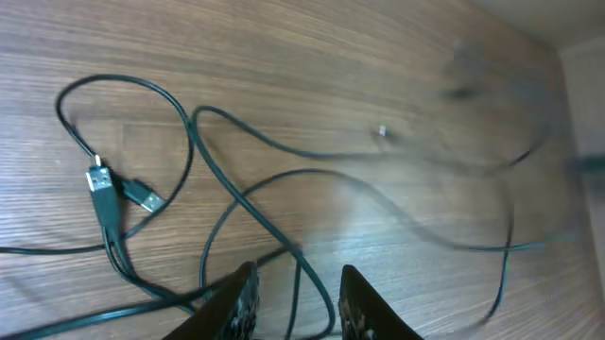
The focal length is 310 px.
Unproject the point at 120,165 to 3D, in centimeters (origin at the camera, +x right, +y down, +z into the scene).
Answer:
(-13.5, -0.4, 22.5)

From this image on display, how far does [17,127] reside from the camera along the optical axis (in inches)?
7.76

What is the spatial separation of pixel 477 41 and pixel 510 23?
6.56 inches

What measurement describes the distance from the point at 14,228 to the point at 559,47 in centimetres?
102.9

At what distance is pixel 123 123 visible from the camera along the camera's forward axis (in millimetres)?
230

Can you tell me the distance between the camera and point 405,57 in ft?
1.40

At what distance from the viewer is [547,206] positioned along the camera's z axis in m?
0.61

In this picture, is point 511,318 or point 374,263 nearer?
point 374,263

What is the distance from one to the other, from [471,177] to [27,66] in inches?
20.70

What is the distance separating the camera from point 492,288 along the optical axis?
45.9 cm

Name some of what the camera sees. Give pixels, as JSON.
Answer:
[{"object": "cables", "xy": [99, 179]}]

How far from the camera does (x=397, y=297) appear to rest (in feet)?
1.16

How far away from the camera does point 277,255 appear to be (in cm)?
28.1

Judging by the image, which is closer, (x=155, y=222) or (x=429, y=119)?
(x=155, y=222)

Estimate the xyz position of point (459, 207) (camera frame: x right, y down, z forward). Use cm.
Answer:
(22.8, 5.3, 44.4)

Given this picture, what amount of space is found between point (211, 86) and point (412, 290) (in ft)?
1.05

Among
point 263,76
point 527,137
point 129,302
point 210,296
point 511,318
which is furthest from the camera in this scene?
point 527,137

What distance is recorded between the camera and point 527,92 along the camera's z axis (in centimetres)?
63.3
